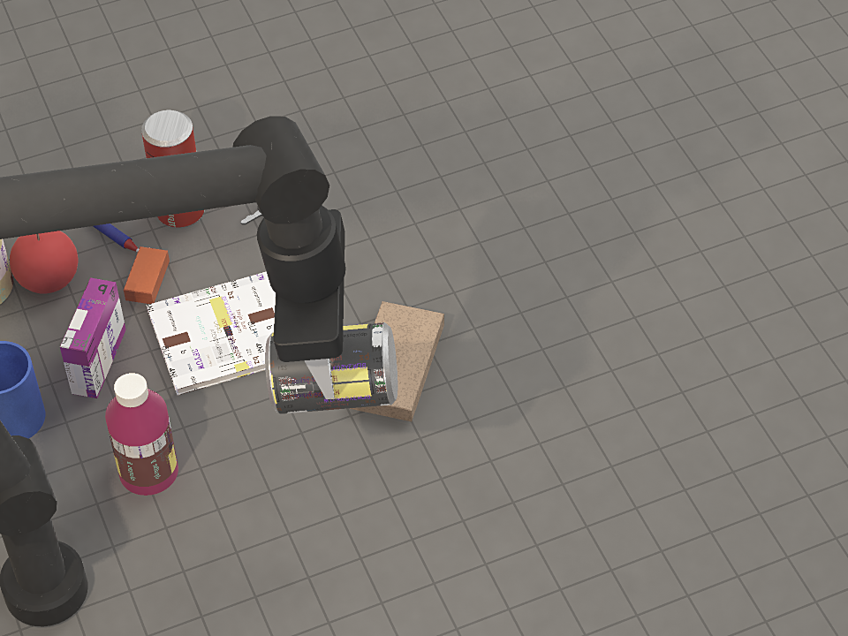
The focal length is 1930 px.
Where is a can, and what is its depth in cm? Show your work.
Location: (350, 374)
Edges: (266, 373), (396, 363)
Span in pixels = √((396 - 266)² + (373 - 363)²) = 130 px
Actual span ≈ 11.5 cm
Depth = focal length × actual span / span in pixels = 1930 × 11.5 / 130 = 170.7 cm
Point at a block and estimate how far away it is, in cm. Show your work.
Location: (146, 275)
Edges: (131, 269), (162, 281)
Span in pixels = √((162 - 131)² + (281 - 269)²) = 33 px
Actual span ≈ 3.6 cm
Depth = focal length × actual span / span in pixels = 1930 × 3.6 / 33 = 210.5 cm
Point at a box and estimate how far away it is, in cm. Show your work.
Location: (93, 337)
Edges: (70, 391), (115, 284)
Span in pixels = √((115 - 70)² + (391 - 284)²) = 116 px
Actual span ≈ 11.6 cm
Depth = focal length × actual span / span in pixels = 1930 × 11.6 / 116 = 193.0 cm
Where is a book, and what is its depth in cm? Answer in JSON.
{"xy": [215, 332], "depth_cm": 198.3}
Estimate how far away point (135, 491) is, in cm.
186.8
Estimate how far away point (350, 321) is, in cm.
200.4
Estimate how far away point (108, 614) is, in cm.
178.7
